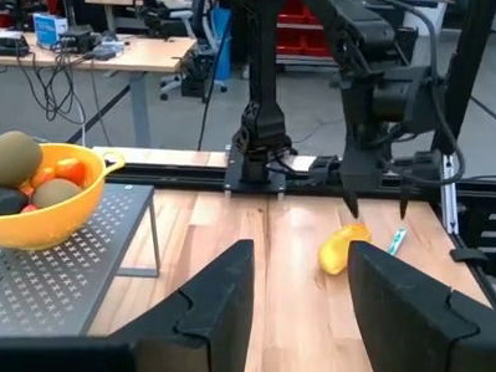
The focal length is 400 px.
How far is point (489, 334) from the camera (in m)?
0.06
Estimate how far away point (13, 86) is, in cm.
378.6
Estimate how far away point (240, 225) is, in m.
0.73
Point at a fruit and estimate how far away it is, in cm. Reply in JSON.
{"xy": [71, 168], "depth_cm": 45.3}
